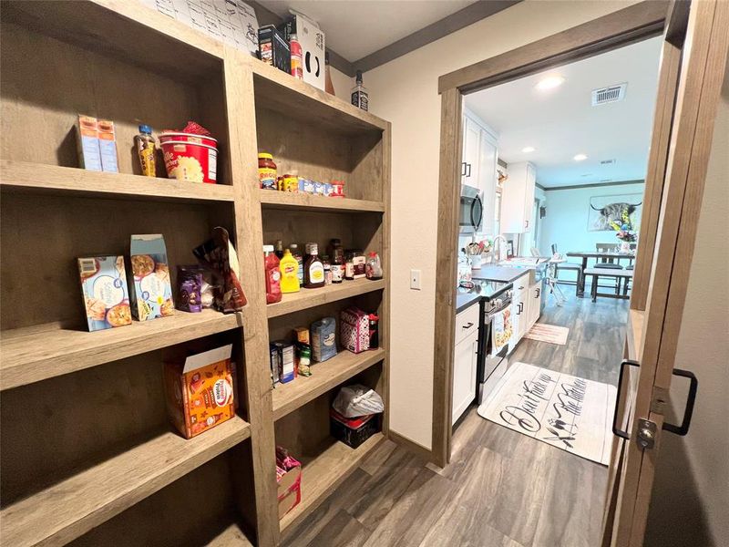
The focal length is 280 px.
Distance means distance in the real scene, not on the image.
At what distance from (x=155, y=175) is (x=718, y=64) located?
1.38 metres

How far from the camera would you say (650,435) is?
22.5 inches

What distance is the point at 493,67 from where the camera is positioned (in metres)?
1.30

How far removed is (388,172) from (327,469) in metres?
1.76

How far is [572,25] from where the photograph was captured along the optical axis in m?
1.12

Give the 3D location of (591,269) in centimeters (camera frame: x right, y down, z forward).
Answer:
(440, -8, 550)

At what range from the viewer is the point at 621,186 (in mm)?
6871

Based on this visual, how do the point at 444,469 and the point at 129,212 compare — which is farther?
the point at 444,469

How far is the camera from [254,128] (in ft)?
3.39

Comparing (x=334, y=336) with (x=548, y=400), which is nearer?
(x=334, y=336)

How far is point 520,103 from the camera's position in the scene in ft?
8.08

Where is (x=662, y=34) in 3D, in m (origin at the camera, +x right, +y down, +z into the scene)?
(1.09, -0.88, 1.04)

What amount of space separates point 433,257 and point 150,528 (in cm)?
172

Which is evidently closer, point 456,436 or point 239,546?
point 239,546

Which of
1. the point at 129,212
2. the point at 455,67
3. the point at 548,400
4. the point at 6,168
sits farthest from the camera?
the point at 548,400

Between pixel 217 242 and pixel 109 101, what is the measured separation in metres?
0.55

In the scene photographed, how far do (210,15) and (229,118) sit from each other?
0.41 m

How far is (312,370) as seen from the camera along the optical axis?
5.10ft

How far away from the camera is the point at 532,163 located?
4.79 m

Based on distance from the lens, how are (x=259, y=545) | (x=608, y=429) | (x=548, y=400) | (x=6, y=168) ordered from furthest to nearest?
1. (x=548, y=400)
2. (x=608, y=429)
3. (x=259, y=545)
4. (x=6, y=168)

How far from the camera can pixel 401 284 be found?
177 centimetres

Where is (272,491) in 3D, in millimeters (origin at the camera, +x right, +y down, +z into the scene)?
(-392, 926, 1205)

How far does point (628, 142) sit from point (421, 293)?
415cm
